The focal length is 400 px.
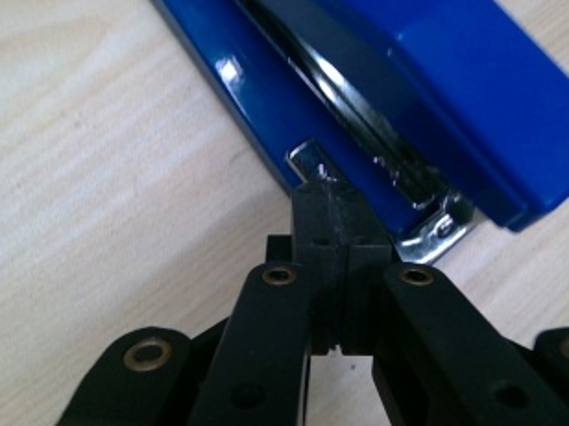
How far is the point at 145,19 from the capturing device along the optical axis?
129 millimetres

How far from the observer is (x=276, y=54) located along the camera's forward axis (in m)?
0.116

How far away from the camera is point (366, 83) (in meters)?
0.103

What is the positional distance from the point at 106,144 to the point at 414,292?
0.097m

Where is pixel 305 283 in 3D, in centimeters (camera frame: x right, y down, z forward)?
(0.4, 1.2, 7.1)

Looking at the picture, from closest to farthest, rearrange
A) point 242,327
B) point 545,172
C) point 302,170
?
point 242,327 → point 545,172 → point 302,170

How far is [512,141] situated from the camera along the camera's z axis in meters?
0.085

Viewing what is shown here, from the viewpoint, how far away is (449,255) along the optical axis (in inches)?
4.80

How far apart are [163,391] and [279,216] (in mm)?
72

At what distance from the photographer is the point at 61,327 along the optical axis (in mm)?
109

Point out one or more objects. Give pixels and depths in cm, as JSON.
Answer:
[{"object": "stapler", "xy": [470, 96], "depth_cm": 8.7}]

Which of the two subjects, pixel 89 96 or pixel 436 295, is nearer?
pixel 436 295

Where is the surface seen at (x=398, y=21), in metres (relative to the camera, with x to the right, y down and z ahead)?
(0.025, -0.043, 0.089)

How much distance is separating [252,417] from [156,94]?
104 mm

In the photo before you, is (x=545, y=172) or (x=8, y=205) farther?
(x=8, y=205)

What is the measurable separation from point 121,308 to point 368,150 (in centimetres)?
8.0

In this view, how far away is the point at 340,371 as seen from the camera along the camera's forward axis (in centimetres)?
11.4

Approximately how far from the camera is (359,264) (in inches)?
3.12
